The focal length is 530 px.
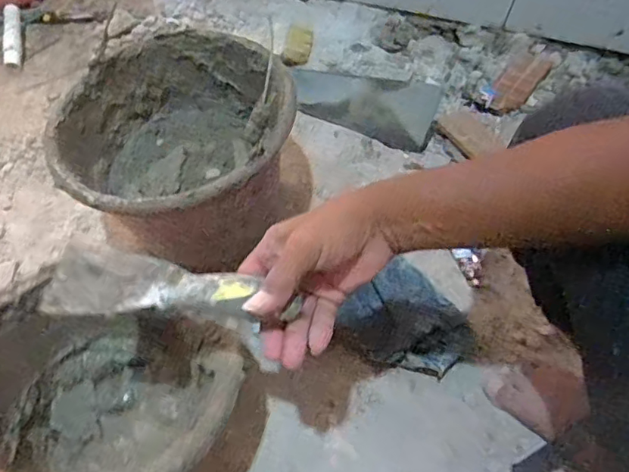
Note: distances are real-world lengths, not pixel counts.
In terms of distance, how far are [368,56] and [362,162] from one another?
0.754 feet

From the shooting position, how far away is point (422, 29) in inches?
39.53

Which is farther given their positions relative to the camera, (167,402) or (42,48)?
(42,48)

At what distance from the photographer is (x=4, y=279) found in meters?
0.70

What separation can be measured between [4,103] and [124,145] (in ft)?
1.10

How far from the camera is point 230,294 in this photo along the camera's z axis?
387 mm

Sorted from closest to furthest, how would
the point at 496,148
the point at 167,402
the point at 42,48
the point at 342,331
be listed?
1. the point at 167,402
2. the point at 342,331
3. the point at 496,148
4. the point at 42,48

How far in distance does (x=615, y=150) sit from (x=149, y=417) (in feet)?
1.67

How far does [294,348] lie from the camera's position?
0.40m

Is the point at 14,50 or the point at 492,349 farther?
the point at 14,50

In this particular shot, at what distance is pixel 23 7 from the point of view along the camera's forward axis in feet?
3.31

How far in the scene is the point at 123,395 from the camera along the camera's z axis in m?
0.59

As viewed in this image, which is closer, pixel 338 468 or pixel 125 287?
pixel 125 287

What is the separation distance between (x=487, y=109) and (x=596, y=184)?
22.84 inches

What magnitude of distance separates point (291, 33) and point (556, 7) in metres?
0.45

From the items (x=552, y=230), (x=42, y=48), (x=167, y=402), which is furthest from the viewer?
(x=42, y=48)

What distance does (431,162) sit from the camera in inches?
33.48

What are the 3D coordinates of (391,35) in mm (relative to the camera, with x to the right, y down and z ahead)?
(142, -368, 988)

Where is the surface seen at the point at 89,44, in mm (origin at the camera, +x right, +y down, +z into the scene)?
(-412, -351, 974)

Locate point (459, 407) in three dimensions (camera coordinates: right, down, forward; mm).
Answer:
(177, 209, 655)

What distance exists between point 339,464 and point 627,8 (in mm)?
846

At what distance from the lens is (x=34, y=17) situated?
1.02 metres

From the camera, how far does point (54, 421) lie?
570 millimetres
